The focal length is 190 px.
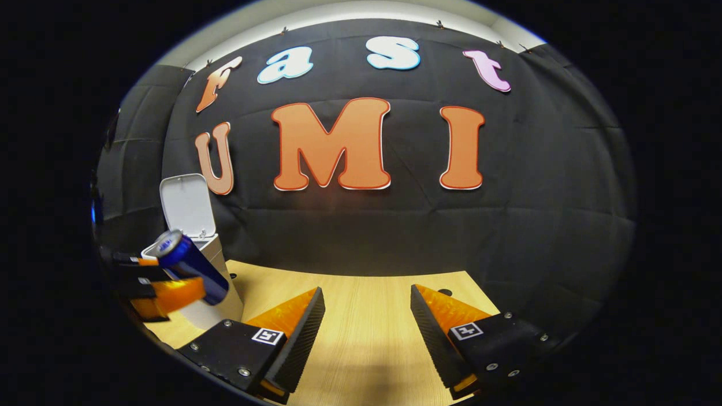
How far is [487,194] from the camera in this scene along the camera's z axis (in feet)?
1.553

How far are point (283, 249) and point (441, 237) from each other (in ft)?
1.735

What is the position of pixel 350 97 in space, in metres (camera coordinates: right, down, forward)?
(-0.027, -0.332, 0.436)

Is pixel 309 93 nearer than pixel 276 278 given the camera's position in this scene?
Yes

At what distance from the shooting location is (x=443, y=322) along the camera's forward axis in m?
0.078

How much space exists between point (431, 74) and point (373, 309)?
798 millimetres

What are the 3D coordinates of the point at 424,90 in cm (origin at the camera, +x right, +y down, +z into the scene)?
(18.1, -36.7, 41.4)

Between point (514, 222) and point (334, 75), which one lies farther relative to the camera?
point (514, 222)

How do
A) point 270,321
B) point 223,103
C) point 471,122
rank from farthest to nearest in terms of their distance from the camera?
point 223,103 → point 471,122 → point 270,321

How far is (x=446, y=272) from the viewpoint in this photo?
577 mm

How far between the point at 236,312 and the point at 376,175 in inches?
22.65

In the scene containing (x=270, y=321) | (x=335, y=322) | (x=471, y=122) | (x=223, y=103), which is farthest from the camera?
(x=223, y=103)

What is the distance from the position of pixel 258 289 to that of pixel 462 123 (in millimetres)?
864

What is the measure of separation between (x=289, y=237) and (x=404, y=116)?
0.540 m

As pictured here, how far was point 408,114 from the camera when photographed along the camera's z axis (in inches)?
17.03

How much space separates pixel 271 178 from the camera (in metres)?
0.511

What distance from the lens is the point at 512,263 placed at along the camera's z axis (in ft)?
1.693

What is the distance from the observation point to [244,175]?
0.518 m

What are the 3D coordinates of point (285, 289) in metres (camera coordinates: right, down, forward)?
(-0.248, 0.319, 0.509)

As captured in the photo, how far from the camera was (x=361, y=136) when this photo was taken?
0.450 meters

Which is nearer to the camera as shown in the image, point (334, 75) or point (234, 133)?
point (334, 75)

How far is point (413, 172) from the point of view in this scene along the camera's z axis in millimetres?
472

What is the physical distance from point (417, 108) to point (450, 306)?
0.507 metres
